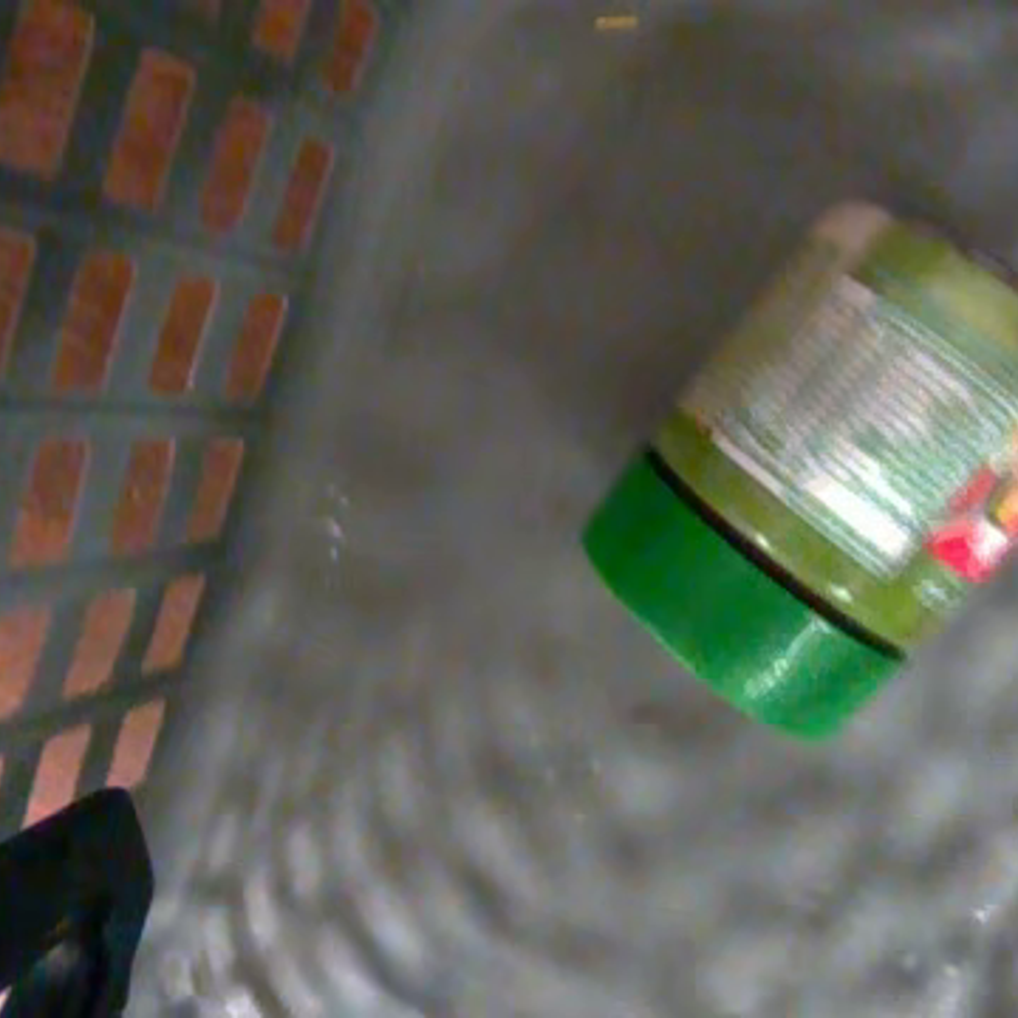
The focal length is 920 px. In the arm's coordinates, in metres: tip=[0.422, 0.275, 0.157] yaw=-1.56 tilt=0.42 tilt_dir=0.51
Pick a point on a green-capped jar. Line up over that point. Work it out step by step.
Green-capped jar: pixel (892, 422)
Going straight down, the gripper lands at: (683, 672)
Error right in the picture ≈ 0.033 m
Error up in the picture ≈ 0.044 m
Picture right, in the arm's axes = (cos(yaw), sin(yaw)) = (cos(-1.56), sin(-1.56)) = (0.011, -1.000)
Picture up, in the arm's axes = (-sin(yaw), cos(yaw)) = (1.000, 0.011)
Move = error right * picture right + error up * picture up = 0.033 * (0.011, -1.000) + 0.044 * (1.000, 0.011) = (0.044, -0.033) m
Goal = tip + move = (0.422, 0.275) + (0.044, -0.033) = (0.466, 0.242) m
Distance to move = sqrt(0.044^2 + (-0.033)^2) = 0.055 m
Lined up to begin with (within 0.02 m)? 0.055 >= 0.02, so no
